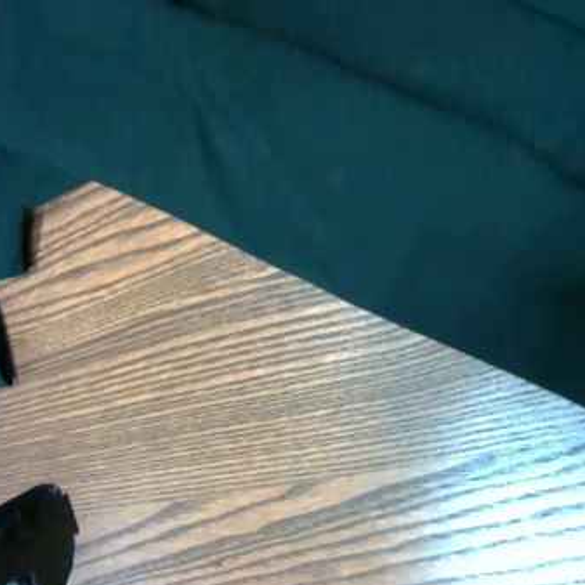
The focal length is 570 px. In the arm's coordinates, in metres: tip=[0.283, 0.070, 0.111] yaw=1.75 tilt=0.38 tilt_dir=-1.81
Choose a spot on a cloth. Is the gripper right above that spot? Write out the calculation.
Cloth: at (577, 179)
Going straight down, the gripper lands at: (452, 322)
Gap right in the picture ≈ 0.037 m
Gap up in the picture ≈ 0.051 m
Picture right, in the arm's axes = (cos(yaw), sin(yaw)) = (cos(1.75), sin(1.75)) = (-0.178, 0.984)
Picture up, in the arm's axes = (-sin(yaw), cos(yaw)) = (-0.984, -0.178)
Move = gap right · picture right + gap up · picture up = 0.037 · (-0.178, 0.984) + 0.051 · (-0.984, -0.178) = (-0.057, 0.027) m
Goal = tip + move = (0.283, 0.070) + (-0.057, 0.027) = (0.226, 0.097) m
Distance to move = √((-0.057)² + 0.027²) = 0.063 m
Lined up (within 0.02 m)? 0.063 ≥ 0.02, so no
